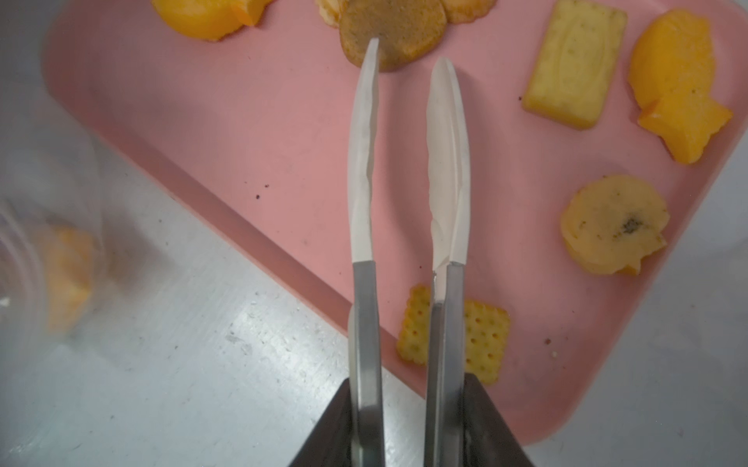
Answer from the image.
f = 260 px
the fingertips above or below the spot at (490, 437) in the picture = above
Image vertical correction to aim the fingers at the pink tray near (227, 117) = up
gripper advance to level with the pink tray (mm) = 91
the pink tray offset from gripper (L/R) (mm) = left: 92
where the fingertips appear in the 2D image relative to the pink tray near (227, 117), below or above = below
